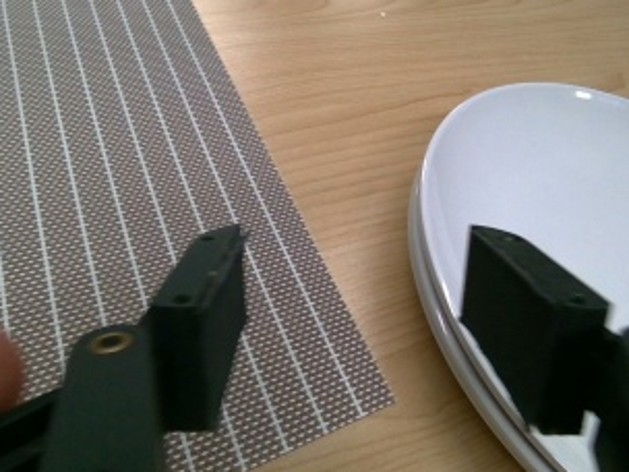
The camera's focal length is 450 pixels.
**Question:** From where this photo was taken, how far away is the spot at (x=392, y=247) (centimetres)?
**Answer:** approximately 18 centimetres

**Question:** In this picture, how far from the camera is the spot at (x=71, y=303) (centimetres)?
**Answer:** approximately 14 centimetres

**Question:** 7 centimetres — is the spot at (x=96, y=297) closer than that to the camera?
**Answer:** no

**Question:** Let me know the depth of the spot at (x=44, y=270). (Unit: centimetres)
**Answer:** approximately 14 centimetres

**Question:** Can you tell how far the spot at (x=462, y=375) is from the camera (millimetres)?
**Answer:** approximately 133 millimetres

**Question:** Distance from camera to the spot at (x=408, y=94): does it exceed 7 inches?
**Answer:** yes

